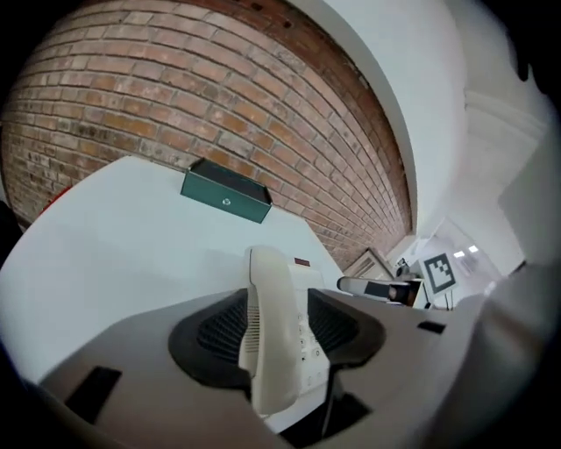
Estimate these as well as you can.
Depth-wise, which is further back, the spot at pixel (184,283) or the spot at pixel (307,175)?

the spot at pixel (307,175)

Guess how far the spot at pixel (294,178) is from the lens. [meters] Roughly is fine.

approximately 0.54m

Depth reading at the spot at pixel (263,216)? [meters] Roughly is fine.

approximately 0.39m

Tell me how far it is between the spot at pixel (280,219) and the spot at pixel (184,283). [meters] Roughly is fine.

approximately 0.40m

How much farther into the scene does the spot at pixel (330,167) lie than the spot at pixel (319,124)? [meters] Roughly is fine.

approximately 0.13m

